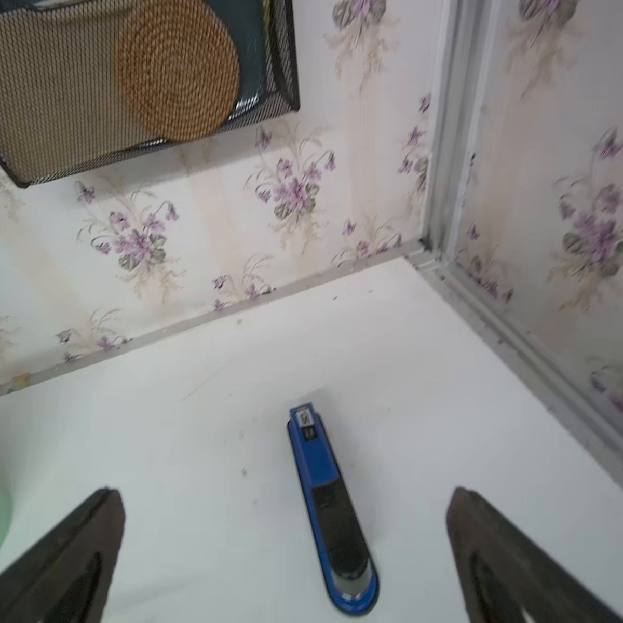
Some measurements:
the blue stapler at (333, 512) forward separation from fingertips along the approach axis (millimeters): 106
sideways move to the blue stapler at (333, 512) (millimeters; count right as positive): 38
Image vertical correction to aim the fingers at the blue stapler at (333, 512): down
